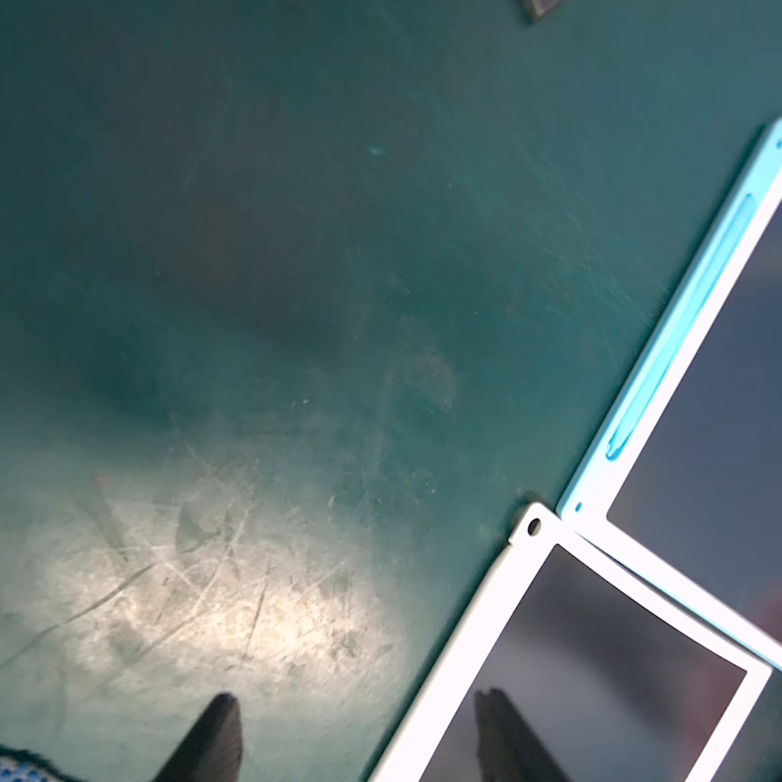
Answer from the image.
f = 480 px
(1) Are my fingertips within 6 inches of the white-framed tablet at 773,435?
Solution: No.
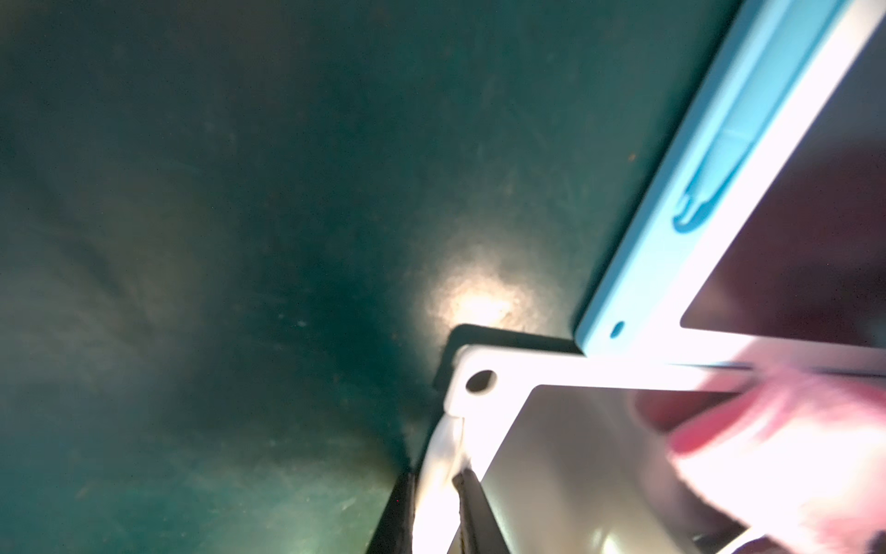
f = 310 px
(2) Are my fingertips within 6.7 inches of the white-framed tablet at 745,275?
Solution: Yes.
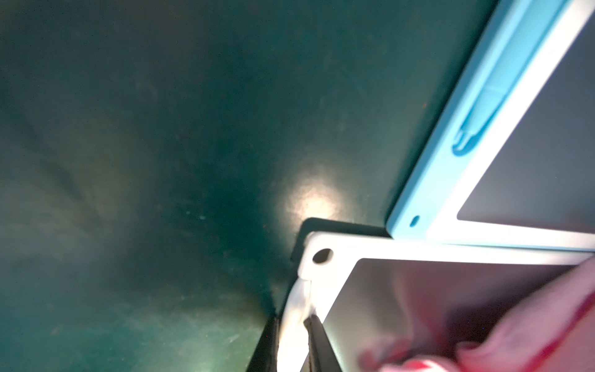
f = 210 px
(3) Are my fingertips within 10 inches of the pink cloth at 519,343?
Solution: Yes.
